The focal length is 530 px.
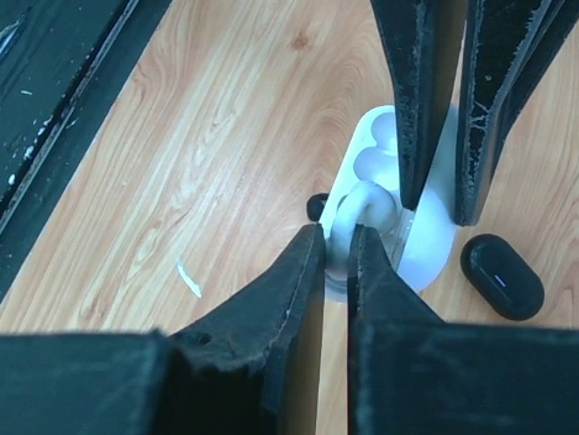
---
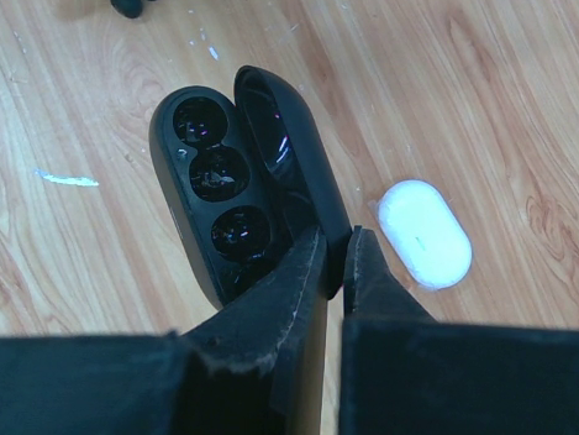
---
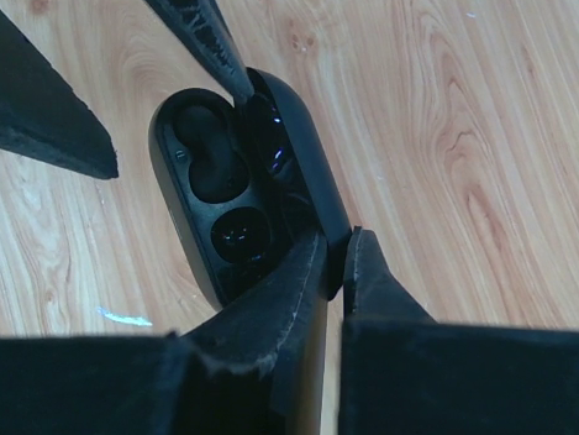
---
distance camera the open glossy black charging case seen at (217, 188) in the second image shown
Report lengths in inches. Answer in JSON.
{"result_in": 5.5}

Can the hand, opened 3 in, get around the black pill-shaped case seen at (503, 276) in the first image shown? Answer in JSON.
{"result": true}

